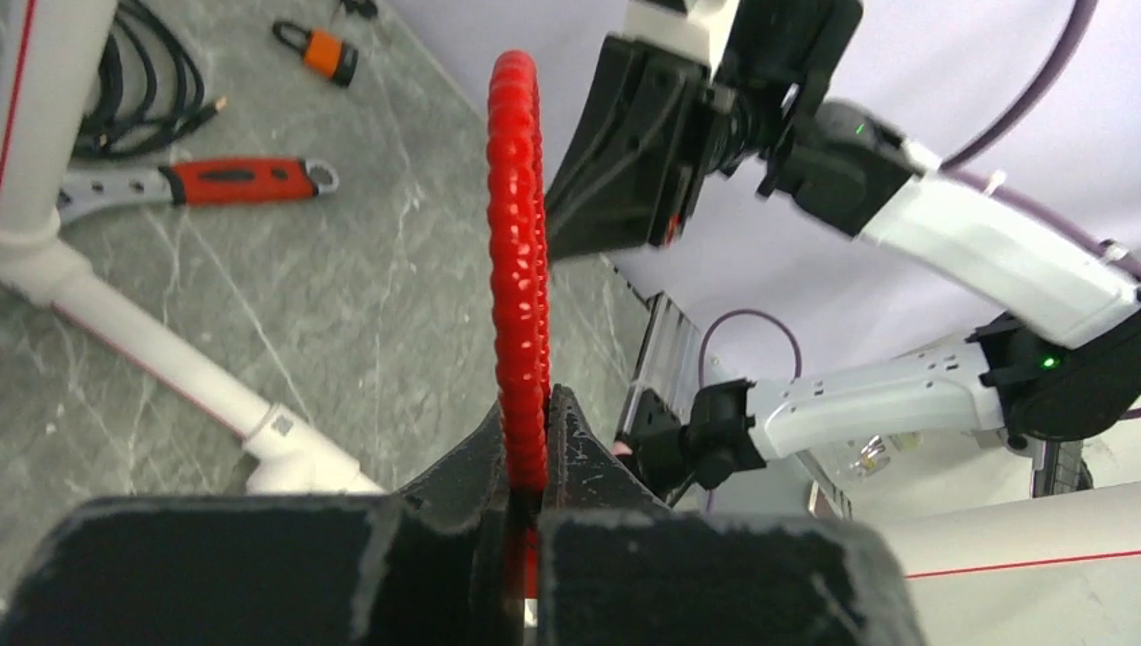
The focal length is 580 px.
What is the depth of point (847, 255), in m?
0.743
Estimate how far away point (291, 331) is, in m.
0.415
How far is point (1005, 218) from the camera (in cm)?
35.3
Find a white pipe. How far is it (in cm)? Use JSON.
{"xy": [1075, 528], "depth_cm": 21.8}
